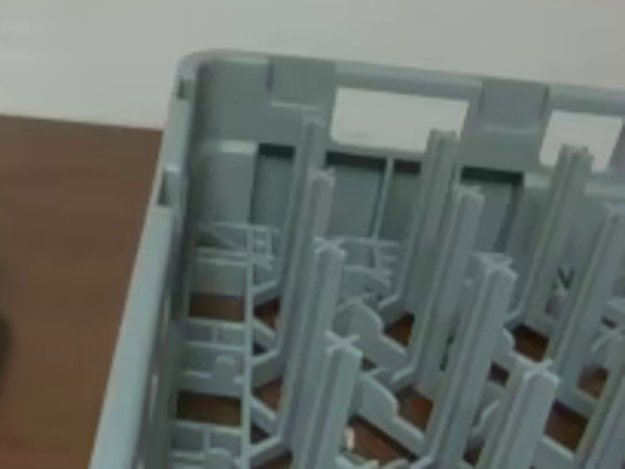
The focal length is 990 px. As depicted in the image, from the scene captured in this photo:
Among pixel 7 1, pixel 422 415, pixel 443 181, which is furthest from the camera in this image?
pixel 7 1

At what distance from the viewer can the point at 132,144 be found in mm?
583

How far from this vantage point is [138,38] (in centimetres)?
57.9

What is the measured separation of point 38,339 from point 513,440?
202mm

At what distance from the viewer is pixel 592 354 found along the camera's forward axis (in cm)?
43.8

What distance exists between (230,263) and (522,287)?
13.0cm

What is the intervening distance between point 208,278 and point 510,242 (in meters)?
0.136

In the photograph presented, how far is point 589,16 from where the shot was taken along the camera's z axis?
1.943ft

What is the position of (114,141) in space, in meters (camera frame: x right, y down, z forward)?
(-0.119, -0.056, 0.584)

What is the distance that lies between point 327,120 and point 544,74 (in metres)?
0.196

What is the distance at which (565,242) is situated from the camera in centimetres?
45.9

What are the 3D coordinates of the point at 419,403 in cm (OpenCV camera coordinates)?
(3.9, 6.6, 39.7)

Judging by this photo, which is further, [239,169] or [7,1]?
[7,1]

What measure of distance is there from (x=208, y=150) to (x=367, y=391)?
0.142m

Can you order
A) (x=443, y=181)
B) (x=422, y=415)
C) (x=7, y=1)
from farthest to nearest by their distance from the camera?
1. (x=7, y=1)
2. (x=443, y=181)
3. (x=422, y=415)

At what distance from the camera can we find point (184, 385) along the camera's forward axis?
1.203 feet

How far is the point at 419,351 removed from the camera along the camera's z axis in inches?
15.89

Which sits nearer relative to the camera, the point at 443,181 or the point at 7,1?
the point at 443,181

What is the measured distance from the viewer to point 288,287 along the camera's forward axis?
0.428 m

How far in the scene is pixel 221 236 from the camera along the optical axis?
46.7cm

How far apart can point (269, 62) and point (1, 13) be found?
206 mm

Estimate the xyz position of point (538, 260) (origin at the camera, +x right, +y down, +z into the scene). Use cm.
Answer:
(9.5, 1.2, 46.1)

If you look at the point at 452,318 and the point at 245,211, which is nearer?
the point at 452,318
